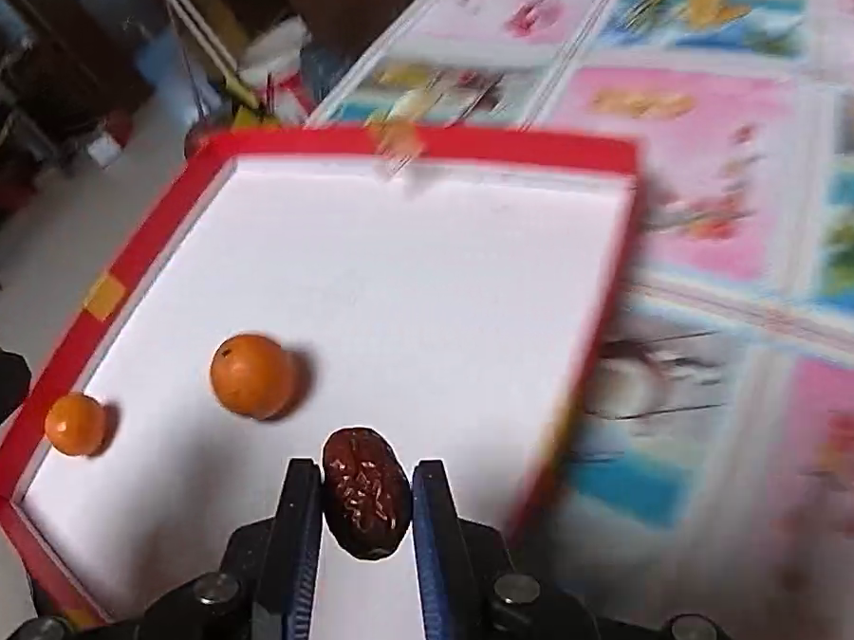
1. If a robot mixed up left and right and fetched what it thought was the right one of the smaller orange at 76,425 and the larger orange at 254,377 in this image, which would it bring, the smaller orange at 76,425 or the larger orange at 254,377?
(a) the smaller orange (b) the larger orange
(a)
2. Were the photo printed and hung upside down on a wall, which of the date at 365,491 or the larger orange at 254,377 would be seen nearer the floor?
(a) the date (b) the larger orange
(b)
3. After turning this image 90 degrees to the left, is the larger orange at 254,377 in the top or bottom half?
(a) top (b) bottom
(b)
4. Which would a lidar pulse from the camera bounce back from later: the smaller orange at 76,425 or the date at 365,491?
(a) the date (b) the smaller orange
(b)
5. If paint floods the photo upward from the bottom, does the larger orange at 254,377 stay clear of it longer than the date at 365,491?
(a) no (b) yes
(b)
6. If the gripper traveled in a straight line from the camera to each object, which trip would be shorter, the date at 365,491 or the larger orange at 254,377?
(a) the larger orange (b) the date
(b)
